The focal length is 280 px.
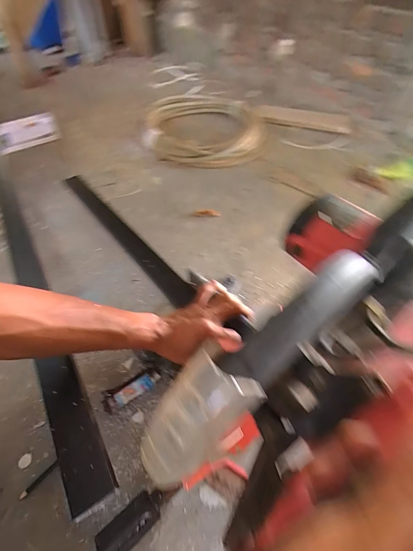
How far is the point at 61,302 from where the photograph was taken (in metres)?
0.324

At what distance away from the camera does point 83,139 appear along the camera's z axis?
3.141 feet

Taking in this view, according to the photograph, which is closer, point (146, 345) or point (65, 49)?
point (146, 345)

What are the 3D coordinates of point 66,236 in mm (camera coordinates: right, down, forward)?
(-364, -101, 737)

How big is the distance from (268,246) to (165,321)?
0.361 m

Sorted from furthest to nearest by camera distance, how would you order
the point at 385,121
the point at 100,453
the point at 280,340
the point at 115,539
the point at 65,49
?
the point at 65,49, the point at 385,121, the point at 115,539, the point at 100,453, the point at 280,340

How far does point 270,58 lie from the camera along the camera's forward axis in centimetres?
112.6

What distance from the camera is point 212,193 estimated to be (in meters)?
0.808

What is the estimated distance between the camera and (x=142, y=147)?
3.078 ft

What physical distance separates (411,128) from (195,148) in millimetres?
695

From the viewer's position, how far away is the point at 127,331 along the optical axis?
14.86 inches

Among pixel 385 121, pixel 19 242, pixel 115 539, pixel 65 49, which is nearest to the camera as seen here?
pixel 115 539

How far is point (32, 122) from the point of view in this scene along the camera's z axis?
0.926 m

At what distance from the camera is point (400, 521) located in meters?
0.107

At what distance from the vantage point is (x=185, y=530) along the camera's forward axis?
389 mm

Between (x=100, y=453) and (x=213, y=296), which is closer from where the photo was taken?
(x=100, y=453)

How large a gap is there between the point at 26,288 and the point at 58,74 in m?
1.331

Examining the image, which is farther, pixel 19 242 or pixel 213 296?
pixel 19 242

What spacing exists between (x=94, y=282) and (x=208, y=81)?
1072 millimetres

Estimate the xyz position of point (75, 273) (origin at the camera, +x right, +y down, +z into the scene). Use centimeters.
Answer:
(-30.4, -0.5, 66.0)

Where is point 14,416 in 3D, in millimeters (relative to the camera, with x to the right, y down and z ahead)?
(-321, 236, 474)

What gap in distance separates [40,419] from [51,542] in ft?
0.544

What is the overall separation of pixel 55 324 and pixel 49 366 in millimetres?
92
